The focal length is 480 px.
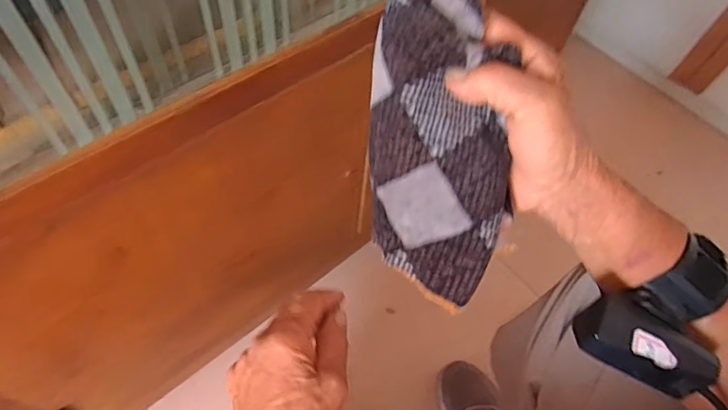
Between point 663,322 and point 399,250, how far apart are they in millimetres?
153

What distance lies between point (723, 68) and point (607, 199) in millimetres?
948

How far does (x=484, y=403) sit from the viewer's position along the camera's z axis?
66.5 cm

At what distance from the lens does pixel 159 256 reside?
1.296 feet

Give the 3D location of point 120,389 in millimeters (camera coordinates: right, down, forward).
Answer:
(-258, 195, 513)

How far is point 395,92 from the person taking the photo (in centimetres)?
26.0

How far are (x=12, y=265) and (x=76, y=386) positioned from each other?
215 millimetres

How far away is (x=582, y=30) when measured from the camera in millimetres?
1181

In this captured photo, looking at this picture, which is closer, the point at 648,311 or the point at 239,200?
the point at 648,311

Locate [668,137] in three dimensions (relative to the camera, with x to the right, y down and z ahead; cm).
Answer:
(73.4, -16.3, 116.1)

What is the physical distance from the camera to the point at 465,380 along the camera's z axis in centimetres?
68.9

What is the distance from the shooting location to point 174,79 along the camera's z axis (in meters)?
0.30

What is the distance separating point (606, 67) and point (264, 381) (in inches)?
46.90

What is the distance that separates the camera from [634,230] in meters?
0.27

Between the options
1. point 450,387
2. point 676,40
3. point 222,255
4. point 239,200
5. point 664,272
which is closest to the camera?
point 664,272

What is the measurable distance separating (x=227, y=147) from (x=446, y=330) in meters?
0.55

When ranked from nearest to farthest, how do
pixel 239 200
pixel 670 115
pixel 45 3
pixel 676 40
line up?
pixel 45 3 → pixel 239 200 → pixel 676 40 → pixel 670 115

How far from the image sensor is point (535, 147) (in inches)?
10.04

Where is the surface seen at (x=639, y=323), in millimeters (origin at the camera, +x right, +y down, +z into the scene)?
(151, 65, 268)

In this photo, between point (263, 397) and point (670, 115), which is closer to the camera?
point (263, 397)

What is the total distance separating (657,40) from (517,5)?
67.3 cm

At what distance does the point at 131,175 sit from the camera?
301mm

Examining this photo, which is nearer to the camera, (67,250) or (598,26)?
(67,250)
